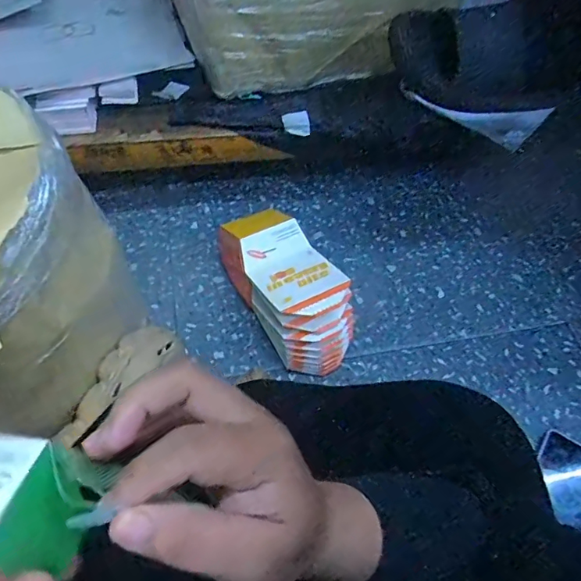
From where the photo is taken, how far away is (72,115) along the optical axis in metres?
0.672

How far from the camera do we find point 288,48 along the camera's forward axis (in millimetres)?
686

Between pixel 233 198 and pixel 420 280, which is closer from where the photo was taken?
pixel 420 280

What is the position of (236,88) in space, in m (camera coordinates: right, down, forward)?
(-0.080, -0.297, 0.717)

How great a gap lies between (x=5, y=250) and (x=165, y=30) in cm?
49.9

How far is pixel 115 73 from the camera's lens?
67.0 cm

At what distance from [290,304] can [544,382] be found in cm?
35.6

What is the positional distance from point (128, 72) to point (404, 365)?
55.6cm

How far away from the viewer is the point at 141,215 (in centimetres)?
79.5

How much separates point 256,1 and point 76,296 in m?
0.439

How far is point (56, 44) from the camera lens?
68.3 cm

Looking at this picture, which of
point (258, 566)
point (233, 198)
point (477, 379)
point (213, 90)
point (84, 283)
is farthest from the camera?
point (233, 198)

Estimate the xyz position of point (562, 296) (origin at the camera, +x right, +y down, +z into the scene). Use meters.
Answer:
(0.382, 0.008, 0.683)

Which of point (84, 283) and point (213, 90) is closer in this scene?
point (84, 283)

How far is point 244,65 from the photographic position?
2.282ft

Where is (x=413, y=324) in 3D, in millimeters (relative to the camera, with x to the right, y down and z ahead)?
(177, 49, 702)

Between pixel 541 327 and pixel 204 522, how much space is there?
0.622 metres

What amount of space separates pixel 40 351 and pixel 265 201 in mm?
474

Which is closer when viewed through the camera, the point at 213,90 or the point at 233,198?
the point at 213,90

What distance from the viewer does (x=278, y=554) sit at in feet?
0.598

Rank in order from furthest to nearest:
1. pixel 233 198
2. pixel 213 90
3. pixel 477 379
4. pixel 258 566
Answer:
pixel 233 198, pixel 213 90, pixel 477 379, pixel 258 566

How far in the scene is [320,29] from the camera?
2.179 feet

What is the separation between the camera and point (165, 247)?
770 millimetres
